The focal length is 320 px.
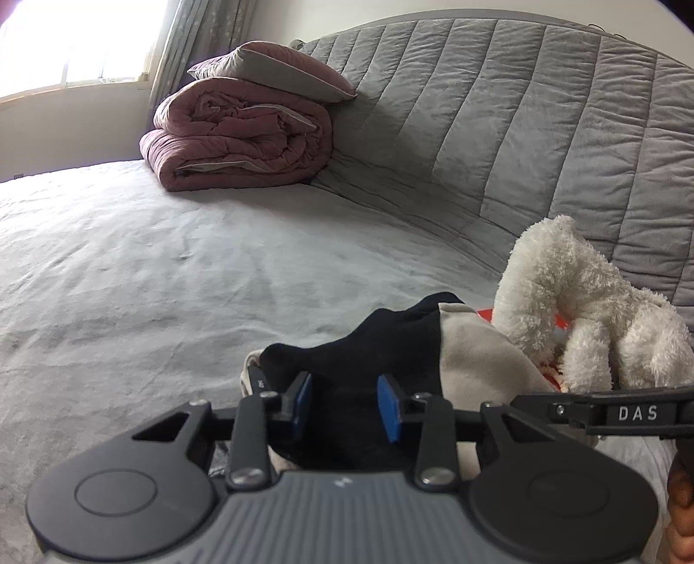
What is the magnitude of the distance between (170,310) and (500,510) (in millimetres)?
320

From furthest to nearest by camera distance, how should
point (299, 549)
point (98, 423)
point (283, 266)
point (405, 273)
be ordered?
point (405, 273), point (283, 266), point (98, 423), point (299, 549)

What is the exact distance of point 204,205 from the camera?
0.623 meters

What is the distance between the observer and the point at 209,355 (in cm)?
25.5

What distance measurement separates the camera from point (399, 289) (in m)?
0.428

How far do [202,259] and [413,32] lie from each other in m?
0.924

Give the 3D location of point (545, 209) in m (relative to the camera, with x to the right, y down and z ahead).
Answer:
(0.373, -0.177, 0.492)

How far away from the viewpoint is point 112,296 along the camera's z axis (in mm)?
289

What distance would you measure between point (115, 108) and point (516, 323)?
2.555 metres

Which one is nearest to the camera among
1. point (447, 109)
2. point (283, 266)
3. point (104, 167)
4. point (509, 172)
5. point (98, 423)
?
point (98, 423)

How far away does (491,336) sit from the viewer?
21.4cm

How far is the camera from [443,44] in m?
0.644

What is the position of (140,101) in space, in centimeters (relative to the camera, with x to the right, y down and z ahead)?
(-140.9, -143.2, 161.1)

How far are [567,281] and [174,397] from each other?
0.407 metres

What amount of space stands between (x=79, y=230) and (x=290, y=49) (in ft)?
2.332

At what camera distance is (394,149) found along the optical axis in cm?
75.5

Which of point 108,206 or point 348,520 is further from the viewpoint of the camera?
point 108,206

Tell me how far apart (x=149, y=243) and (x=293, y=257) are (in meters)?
0.223

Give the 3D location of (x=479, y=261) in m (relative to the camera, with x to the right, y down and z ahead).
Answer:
(0.257, -0.082, 0.566)

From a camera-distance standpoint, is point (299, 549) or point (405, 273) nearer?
point (299, 549)

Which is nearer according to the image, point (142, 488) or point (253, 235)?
point (142, 488)

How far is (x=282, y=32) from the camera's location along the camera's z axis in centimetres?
138.0

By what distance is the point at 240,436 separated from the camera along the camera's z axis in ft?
0.254
